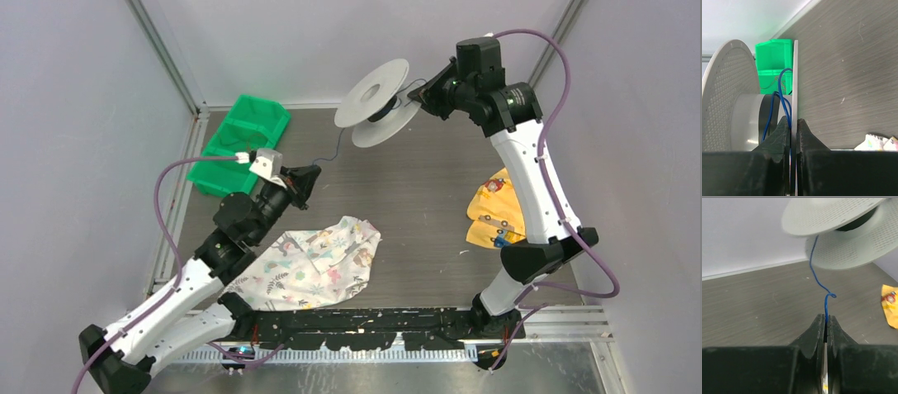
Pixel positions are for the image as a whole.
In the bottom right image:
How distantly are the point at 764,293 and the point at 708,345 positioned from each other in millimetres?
224

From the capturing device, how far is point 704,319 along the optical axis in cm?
51.7

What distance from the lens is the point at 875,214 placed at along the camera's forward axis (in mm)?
230

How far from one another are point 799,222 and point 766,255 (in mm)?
505

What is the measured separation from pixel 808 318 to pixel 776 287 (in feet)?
0.56

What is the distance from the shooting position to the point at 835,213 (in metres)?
0.19

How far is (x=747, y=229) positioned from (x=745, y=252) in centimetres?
8.1

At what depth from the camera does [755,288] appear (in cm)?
62.3

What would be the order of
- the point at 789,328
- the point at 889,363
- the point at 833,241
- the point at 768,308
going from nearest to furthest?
1. the point at 889,363
2. the point at 833,241
3. the point at 789,328
4. the point at 768,308

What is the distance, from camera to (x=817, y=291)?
0.65 m

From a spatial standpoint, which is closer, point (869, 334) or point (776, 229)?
point (869, 334)

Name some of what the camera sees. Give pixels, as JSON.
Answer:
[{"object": "wire", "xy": [826, 307]}, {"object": "spool", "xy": [851, 222]}]

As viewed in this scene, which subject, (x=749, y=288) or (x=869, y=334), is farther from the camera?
(x=749, y=288)

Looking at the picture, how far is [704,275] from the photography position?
64.8 centimetres

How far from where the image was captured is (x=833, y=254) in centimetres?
26.1

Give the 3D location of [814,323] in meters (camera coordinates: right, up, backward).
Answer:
(0.010, -0.019, -0.121)

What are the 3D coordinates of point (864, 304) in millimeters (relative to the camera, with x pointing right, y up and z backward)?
(241, -30, -635)

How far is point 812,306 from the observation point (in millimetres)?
596
